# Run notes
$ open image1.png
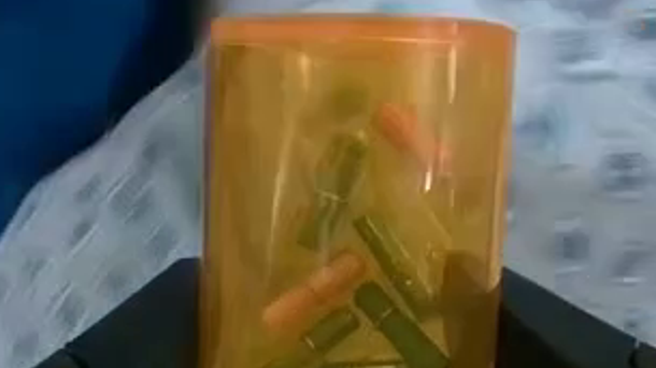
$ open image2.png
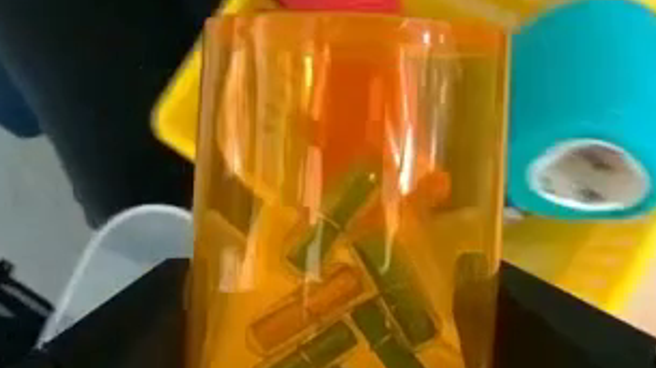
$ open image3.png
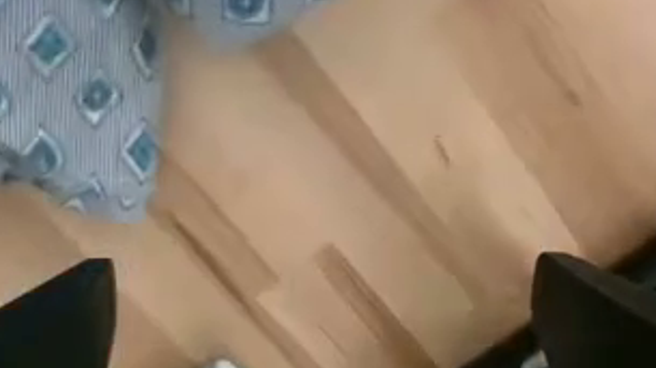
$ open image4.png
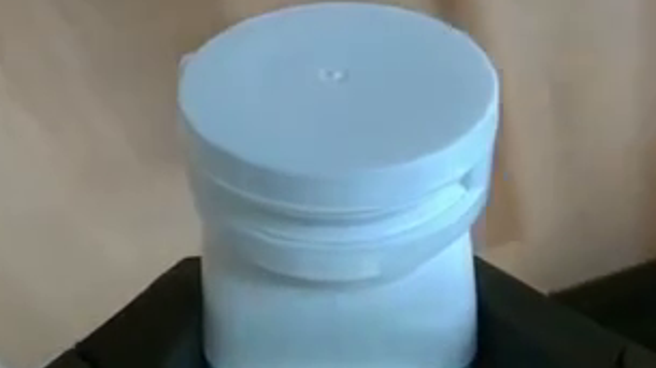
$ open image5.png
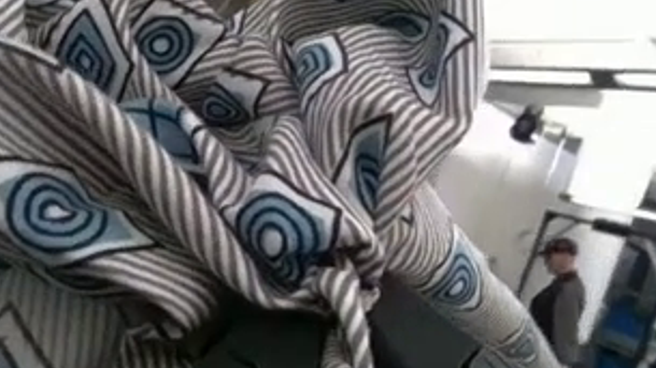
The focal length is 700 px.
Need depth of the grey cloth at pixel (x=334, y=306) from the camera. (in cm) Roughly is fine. 8 cm
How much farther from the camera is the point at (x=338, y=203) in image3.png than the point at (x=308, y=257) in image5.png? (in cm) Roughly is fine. 22 cm
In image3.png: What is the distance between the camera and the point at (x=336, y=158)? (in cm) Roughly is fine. 30 cm
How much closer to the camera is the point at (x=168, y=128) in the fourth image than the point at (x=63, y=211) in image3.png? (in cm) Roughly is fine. 16 cm
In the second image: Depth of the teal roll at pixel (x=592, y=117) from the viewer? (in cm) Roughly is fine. 18 cm
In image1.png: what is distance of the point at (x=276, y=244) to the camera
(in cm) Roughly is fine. 9 cm
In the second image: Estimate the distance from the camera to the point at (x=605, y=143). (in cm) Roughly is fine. 18 cm
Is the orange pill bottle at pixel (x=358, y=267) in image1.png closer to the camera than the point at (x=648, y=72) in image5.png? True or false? true
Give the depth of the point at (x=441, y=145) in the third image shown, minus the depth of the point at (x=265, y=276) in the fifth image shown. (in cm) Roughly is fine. 22 cm
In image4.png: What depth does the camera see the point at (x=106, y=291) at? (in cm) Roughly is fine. 17 cm
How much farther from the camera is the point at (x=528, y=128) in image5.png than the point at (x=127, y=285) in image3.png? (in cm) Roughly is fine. 434 cm
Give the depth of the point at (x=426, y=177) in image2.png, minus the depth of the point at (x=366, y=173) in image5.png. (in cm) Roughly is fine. -2 cm
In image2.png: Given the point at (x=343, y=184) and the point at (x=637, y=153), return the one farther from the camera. the point at (x=637, y=153)
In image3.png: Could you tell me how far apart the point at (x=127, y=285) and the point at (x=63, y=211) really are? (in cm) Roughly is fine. 4 cm
